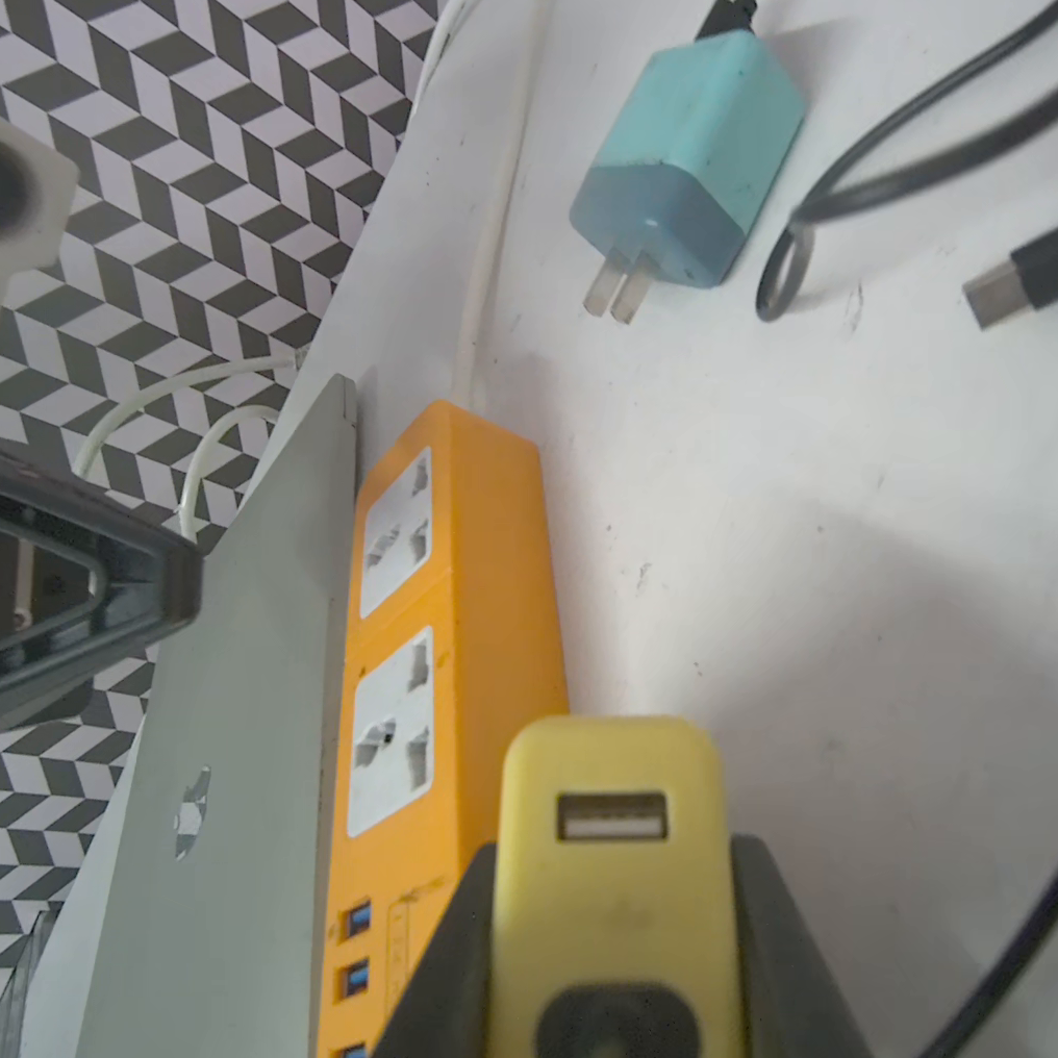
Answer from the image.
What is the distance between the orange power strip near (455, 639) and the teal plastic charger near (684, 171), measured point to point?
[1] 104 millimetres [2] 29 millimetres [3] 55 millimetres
[1]
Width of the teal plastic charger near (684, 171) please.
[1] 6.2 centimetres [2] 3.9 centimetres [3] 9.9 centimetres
[2]
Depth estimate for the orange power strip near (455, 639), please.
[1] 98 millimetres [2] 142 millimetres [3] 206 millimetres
[2]
